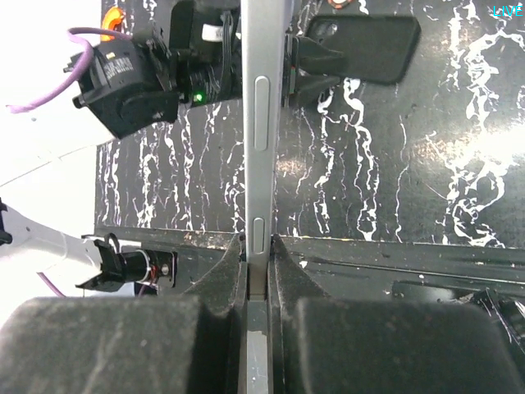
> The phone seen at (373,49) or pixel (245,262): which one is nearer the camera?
pixel (245,262)
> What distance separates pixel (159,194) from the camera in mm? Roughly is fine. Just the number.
660
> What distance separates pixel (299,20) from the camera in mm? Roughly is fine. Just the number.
466
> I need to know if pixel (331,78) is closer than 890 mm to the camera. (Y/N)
Y
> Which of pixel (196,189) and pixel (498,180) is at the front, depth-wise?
pixel (498,180)
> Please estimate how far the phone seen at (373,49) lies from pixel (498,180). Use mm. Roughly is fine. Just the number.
209
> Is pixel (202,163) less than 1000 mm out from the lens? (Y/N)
Y
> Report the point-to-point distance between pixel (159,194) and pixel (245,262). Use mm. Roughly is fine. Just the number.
584
